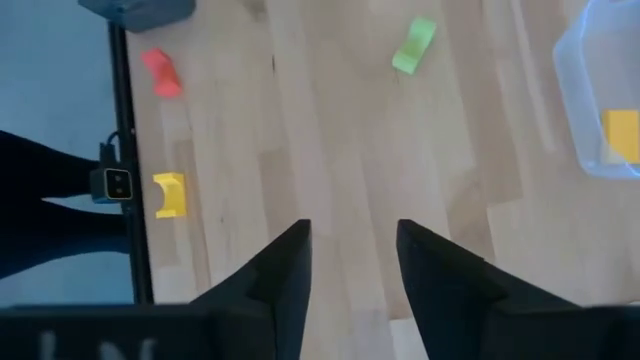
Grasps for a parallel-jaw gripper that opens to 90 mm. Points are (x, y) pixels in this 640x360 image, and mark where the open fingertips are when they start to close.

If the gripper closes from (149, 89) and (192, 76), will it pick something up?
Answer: Yes

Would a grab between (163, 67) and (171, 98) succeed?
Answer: No

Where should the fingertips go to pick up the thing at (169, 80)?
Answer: [[151, 80], [182, 69]]

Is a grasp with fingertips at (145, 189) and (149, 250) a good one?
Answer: No

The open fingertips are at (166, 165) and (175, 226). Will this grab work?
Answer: Yes

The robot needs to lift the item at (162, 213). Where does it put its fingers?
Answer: [[175, 169], [175, 220]]

